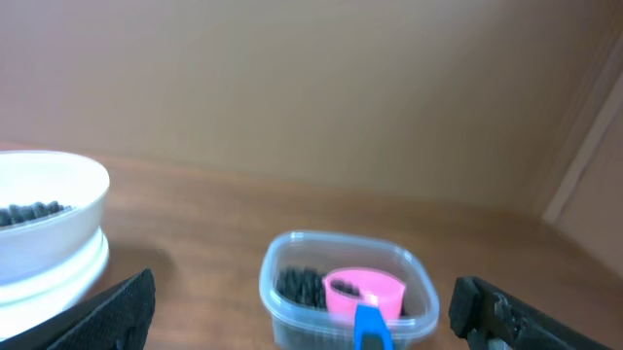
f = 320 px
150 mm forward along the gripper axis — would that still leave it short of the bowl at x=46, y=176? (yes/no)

Yes

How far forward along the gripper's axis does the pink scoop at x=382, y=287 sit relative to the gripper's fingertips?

171 mm

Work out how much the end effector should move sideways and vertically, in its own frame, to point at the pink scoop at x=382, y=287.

Right 73 mm, down 164 mm

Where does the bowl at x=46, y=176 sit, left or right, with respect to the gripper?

Left

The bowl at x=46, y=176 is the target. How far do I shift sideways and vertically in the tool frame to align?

Left 302 mm, down 80 mm

